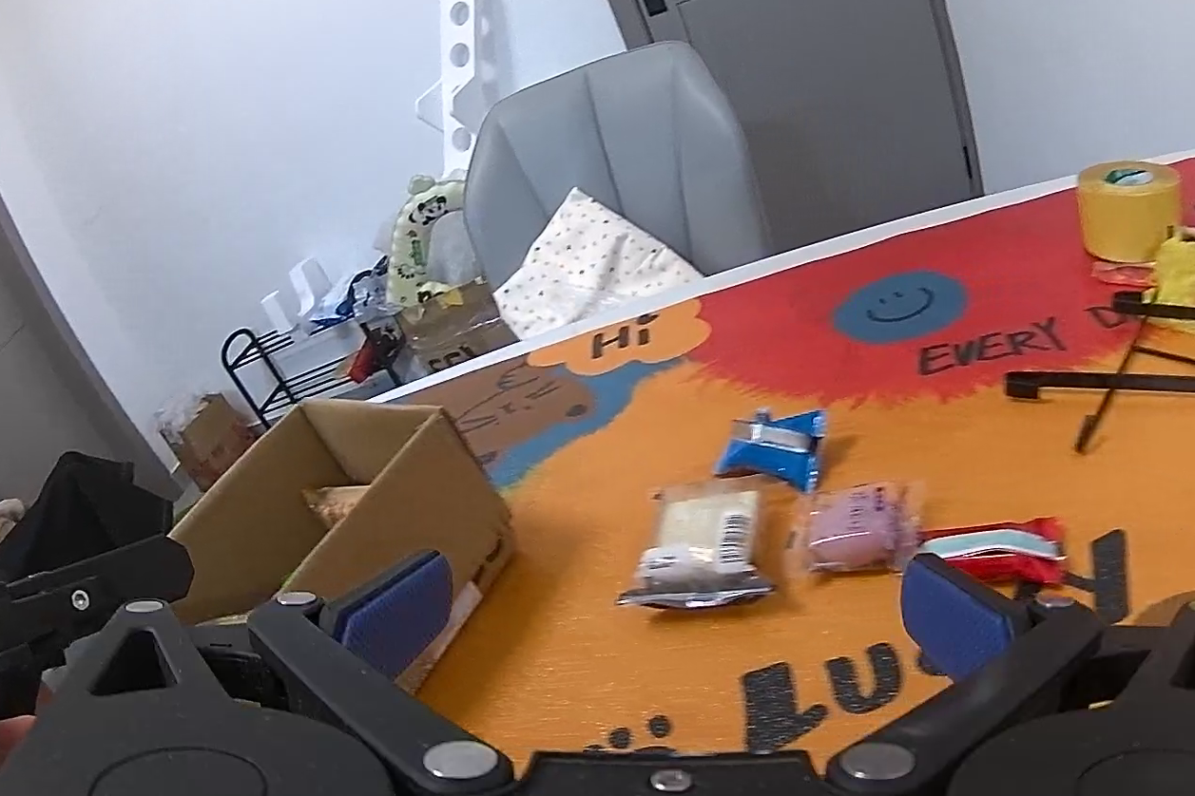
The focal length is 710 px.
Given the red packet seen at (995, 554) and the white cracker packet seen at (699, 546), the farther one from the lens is the white cracker packet.
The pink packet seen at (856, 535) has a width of 5.5 cm.
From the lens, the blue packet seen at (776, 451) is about 36.7 cm away.
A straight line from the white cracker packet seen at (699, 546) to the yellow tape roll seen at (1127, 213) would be 36.0 cm long.
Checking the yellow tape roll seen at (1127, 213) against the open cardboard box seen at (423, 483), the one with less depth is the open cardboard box.
